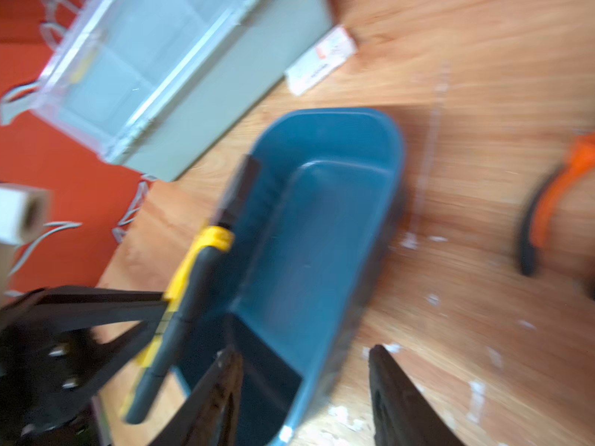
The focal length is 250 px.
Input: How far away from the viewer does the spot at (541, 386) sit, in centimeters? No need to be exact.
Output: Roughly 13 centimeters.
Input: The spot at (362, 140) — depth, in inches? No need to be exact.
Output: 9 inches.
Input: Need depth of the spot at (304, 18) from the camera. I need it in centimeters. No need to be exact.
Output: Its depth is about 35 centimeters.
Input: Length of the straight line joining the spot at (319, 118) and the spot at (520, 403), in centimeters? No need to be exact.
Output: Somewhere around 24 centimeters.
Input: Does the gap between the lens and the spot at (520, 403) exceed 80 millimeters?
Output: yes
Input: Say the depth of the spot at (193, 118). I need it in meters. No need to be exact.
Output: The camera is 0.41 meters from the spot at (193, 118).
